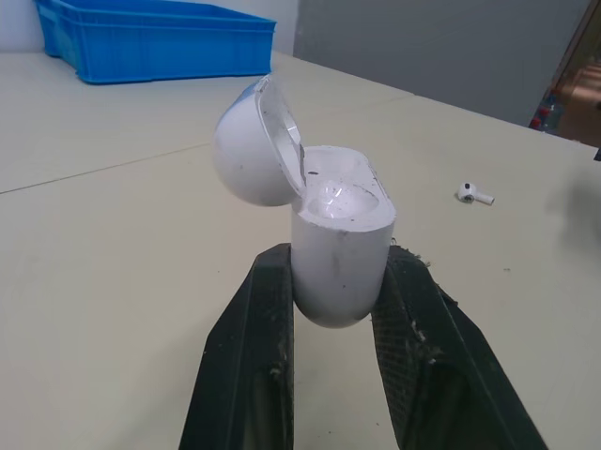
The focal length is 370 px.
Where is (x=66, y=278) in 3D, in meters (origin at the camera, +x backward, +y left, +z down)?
(-0.180, 0.117, 0.026)

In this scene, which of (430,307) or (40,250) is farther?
(40,250)

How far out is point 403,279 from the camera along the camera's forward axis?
2.84 inches

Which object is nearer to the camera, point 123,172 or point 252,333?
point 252,333

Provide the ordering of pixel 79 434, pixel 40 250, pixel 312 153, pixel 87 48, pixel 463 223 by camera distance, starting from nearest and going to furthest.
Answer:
pixel 312 153
pixel 79 434
pixel 40 250
pixel 463 223
pixel 87 48

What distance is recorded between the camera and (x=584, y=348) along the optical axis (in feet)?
0.610

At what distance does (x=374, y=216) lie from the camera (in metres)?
0.070

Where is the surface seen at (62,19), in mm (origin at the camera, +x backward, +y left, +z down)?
(-437, 289, -247)

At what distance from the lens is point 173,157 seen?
0.307 metres

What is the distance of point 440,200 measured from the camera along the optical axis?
11.87 inches

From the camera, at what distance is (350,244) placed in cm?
6.7

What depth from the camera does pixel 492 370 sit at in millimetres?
60

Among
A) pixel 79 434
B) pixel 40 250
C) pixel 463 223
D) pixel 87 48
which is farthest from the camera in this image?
pixel 87 48

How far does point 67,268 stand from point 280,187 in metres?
0.167

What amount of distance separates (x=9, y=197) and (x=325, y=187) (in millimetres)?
245

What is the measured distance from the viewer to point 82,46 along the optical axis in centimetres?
42.1

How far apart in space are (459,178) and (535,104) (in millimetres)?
604

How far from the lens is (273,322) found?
0.062 meters

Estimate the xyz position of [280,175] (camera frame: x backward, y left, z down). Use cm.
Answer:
(-6.7, 0.4, -0.9)

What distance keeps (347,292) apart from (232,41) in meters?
0.545

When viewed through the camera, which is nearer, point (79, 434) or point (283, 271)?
point (283, 271)

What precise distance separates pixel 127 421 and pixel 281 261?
3.85 inches
